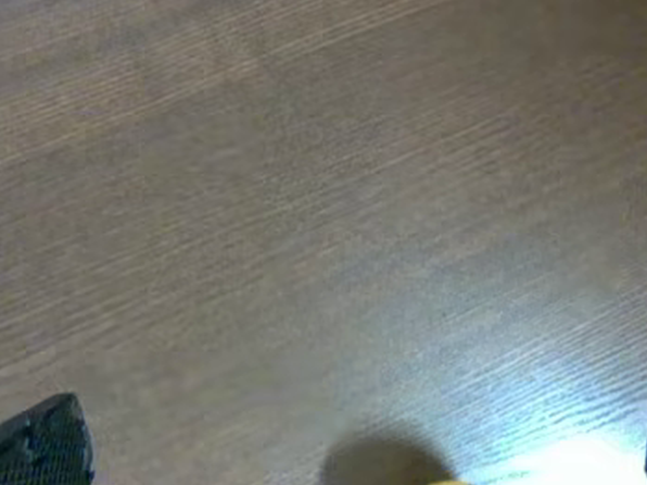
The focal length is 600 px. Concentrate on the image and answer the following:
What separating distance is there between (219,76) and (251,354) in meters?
0.150

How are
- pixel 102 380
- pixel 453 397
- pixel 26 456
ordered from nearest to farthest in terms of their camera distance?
1. pixel 26 456
2. pixel 102 380
3. pixel 453 397

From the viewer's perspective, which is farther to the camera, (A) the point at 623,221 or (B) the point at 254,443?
(A) the point at 623,221

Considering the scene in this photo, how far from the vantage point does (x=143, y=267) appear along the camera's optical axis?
321 mm

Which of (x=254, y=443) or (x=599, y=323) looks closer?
(x=254, y=443)

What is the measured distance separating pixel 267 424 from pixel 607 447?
202 mm

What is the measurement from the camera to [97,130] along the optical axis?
1.045 feet

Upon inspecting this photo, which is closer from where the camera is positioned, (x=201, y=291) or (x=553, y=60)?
(x=201, y=291)

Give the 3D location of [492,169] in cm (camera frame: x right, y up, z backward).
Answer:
(10.0, 4.3, -34.6)

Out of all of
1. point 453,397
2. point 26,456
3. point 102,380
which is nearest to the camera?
point 26,456

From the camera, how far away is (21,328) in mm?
314

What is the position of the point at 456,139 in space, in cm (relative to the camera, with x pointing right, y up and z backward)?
(7.8, 6.0, -34.3)

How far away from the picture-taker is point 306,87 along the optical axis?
332 millimetres

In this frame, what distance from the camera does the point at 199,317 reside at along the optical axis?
0.324 meters

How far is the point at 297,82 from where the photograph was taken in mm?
332

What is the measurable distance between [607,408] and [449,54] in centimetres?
23.2

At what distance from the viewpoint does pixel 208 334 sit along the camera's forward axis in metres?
0.325

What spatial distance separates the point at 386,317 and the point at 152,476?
145 millimetres

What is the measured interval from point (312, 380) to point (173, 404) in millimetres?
72

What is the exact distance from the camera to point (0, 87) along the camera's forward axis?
0.313 metres

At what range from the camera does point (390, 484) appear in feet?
1.105

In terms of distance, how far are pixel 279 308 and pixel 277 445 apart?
2.86 inches

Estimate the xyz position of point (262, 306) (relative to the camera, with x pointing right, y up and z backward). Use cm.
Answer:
(-3.2, -3.4, -32.8)
